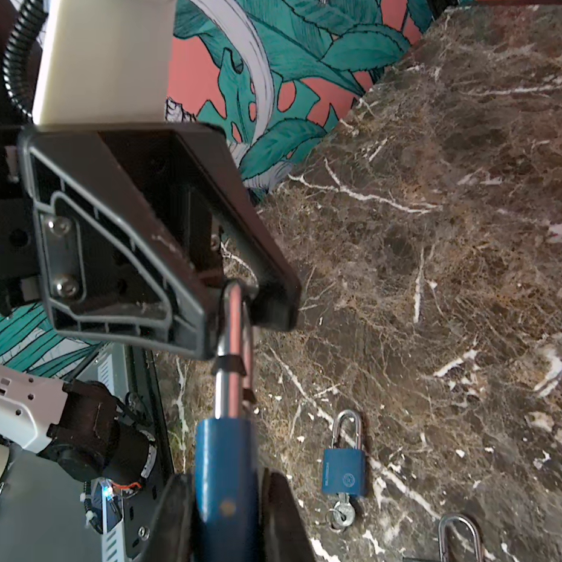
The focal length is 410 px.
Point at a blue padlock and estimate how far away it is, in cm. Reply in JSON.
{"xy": [222, 490], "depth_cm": 7.7}
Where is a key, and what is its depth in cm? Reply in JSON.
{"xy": [341, 514], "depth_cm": 34.2}
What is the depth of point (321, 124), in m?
0.74
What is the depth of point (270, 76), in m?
0.68
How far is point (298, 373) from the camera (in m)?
0.46
